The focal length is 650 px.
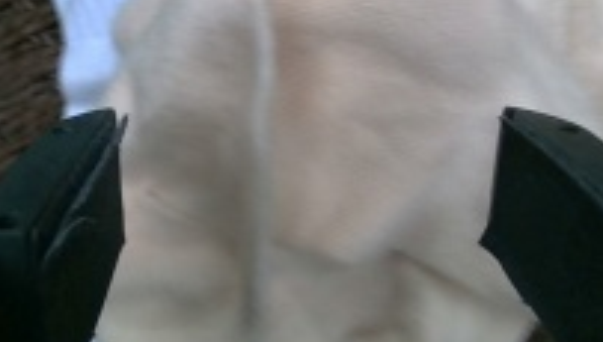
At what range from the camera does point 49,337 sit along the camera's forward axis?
0.229 ft

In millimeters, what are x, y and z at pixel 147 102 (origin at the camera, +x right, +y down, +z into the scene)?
(-29, -13, 118)

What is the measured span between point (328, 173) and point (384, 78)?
0.02 metres

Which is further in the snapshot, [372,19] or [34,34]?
[34,34]

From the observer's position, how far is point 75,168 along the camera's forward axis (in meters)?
0.08

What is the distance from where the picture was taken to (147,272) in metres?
0.14

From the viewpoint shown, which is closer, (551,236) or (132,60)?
(551,236)

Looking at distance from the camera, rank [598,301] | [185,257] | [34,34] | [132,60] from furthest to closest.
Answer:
[34,34] > [185,257] > [132,60] > [598,301]

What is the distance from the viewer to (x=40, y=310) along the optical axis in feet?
0.22

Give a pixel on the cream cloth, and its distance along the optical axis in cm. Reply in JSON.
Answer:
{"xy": [387, 126], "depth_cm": 12.6}

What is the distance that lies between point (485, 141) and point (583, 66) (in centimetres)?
5.9

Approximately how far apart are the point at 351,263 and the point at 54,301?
77 millimetres

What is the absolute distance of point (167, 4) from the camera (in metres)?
0.11

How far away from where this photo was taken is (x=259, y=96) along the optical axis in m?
0.11

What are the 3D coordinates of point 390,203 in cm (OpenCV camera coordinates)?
(1.8, 0.6, 13.3)

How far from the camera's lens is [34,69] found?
166mm

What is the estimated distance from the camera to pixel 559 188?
0.277 ft

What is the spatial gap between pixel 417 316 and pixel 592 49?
3.28 inches
